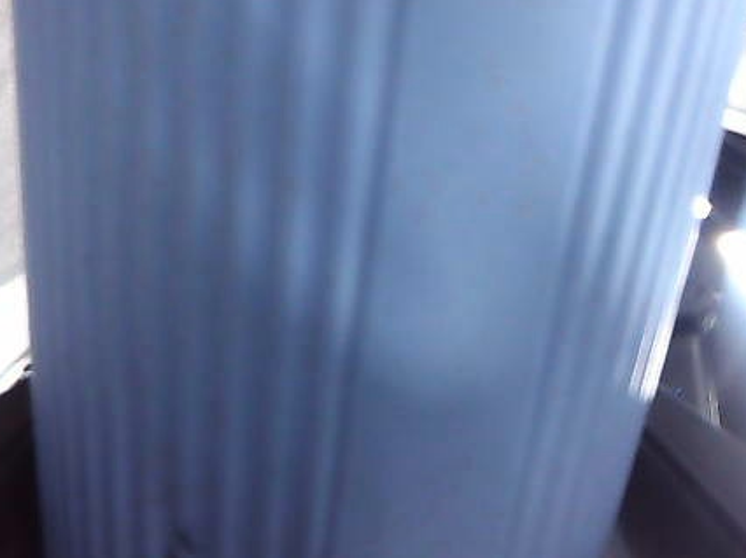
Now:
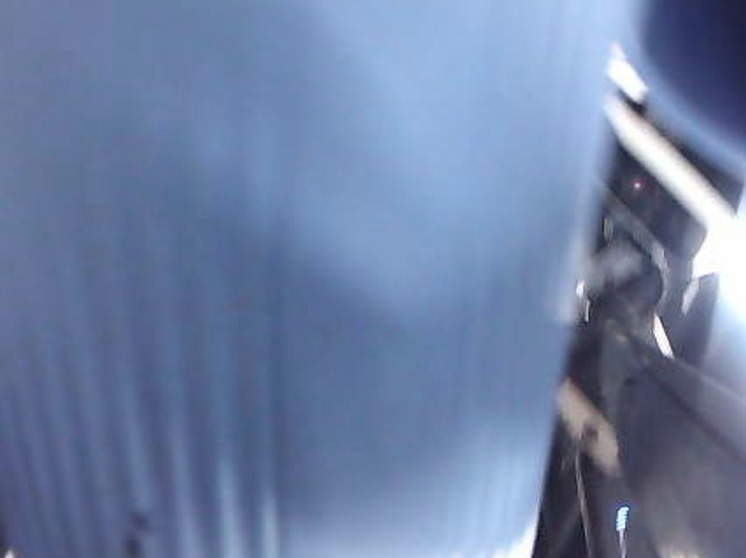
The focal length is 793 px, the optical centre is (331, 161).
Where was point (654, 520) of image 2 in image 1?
on the gripper
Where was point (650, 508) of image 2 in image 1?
on the gripper
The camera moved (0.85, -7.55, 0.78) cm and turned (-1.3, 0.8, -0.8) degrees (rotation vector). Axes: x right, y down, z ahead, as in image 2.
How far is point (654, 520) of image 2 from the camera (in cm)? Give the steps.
In image 1: it moves with the camera, so can't triangulate
Estimated depth ≈ 10.4 cm
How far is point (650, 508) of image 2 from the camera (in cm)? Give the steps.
In image 1: it moves with the camera, so can't triangulate
Estimated depth ≈ 10.4 cm
